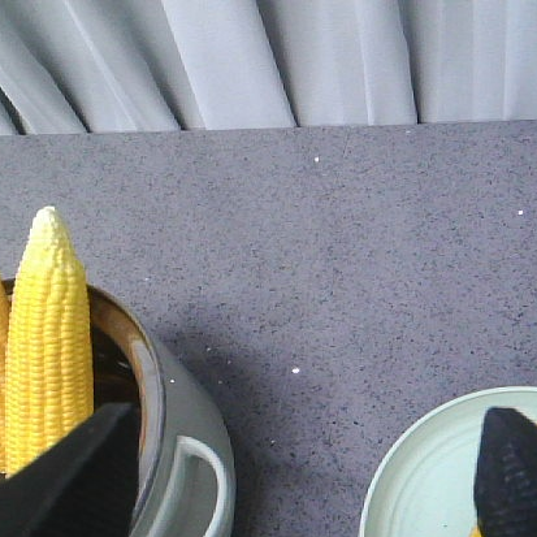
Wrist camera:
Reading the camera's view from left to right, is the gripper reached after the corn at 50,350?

Yes

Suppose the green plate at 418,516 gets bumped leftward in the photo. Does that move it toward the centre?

Yes

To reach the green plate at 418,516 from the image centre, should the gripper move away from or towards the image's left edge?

Away from

